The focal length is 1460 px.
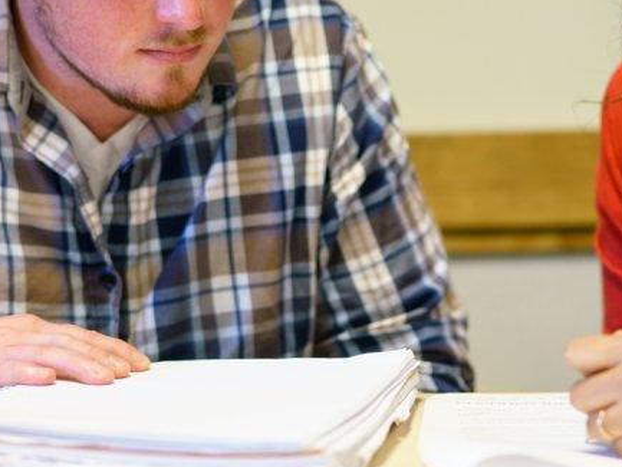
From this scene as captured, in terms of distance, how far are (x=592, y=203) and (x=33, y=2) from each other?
4.79 ft

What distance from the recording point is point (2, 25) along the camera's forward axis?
5.12 ft

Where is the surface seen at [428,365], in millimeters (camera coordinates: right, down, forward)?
(130, 146, 1611)

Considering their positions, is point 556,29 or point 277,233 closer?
point 277,233

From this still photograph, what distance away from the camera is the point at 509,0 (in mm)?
2784

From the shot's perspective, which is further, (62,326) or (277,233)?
(277,233)

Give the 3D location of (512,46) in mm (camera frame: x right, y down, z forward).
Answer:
(387, -360, 2789)

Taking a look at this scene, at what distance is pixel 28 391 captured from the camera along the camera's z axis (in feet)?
3.63

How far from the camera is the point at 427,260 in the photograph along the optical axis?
1675mm

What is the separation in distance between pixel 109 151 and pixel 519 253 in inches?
53.4

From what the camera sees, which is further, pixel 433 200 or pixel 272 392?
pixel 433 200

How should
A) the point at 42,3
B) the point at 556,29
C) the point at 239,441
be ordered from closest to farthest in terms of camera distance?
the point at 239,441 < the point at 42,3 < the point at 556,29

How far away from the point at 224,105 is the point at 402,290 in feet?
0.95

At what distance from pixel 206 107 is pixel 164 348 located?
27 cm

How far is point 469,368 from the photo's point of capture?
1.68 meters

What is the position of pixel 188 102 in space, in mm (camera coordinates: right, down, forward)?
(-130, -139, 1551)

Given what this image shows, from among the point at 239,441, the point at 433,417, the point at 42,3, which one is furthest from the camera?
the point at 42,3

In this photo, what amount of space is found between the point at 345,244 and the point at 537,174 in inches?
46.4

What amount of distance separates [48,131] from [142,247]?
0.16 meters

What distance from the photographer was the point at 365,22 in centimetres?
283

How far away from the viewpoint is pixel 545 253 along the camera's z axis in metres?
2.80

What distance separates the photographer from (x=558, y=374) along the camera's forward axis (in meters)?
2.82

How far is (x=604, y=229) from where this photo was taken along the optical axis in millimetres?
1611
